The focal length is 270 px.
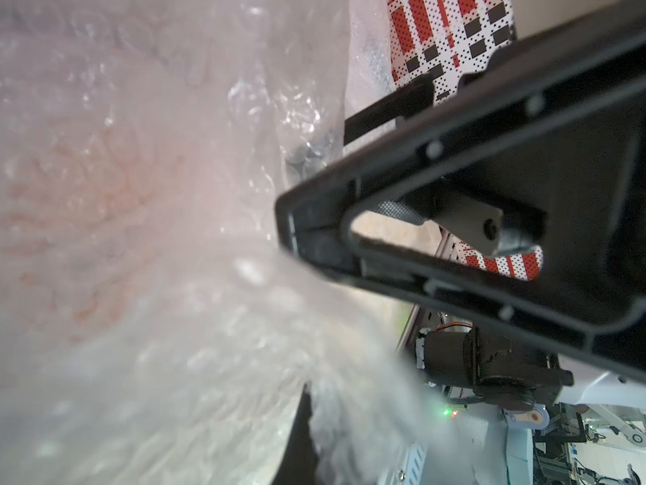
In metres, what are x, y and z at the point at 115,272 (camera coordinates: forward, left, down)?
(0.131, 0.101, 0.014)

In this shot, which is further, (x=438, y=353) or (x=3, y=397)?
(x=438, y=353)

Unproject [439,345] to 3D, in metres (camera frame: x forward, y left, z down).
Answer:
(0.338, -0.142, 0.118)

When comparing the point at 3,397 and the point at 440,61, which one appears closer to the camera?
the point at 3,397

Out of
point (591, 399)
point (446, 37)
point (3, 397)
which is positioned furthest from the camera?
point (446, 37)

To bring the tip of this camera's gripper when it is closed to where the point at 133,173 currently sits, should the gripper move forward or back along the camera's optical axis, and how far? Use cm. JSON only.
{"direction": "forward", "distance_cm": 4.6}

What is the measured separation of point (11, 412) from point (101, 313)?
40 mm

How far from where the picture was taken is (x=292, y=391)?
7.99 inches

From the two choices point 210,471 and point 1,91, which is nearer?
point 1,91

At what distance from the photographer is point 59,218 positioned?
118 mm

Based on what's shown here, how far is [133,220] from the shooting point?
139mm

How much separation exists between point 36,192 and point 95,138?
0.034 m

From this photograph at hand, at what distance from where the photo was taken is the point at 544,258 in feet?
0.216

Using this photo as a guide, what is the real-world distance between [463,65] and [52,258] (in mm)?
585

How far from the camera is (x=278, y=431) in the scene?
0.190m

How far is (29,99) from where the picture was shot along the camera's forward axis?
0.376 ft

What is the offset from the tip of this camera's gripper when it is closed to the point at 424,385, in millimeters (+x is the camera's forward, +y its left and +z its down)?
(263, -134, 124)

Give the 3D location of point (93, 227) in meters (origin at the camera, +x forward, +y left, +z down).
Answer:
(0.127, 0.109, -0.007)

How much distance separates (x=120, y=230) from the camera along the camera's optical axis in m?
0.135

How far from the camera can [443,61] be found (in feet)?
1.588

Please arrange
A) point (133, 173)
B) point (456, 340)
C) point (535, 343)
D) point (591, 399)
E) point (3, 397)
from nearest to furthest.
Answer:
point (535, 343), point (3, 397), point (133, 173), point (591, 399), point (456, 340)

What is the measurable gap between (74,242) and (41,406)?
0.205 feet

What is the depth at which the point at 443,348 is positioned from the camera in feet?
1.096

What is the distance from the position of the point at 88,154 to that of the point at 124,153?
0.015 metres

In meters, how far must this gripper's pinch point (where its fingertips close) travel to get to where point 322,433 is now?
0.026

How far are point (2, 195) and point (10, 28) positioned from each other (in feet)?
0.225

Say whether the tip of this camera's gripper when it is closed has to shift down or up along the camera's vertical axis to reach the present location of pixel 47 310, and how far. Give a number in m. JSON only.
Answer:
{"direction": "up", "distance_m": 0.023}
